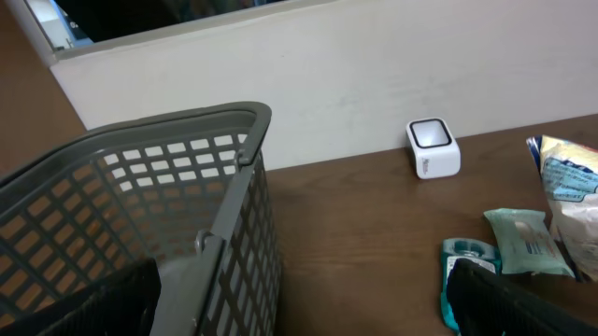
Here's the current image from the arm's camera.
(1) With 5 in more along my pointing direction, would I still be short of the green wipes pack at 530,253? Answer in JSON.
Solution: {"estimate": true}
(2) To grab the green wipes pack at 530,253, do I steer left or right? Answer in JSON.
Solution: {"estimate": "right"}
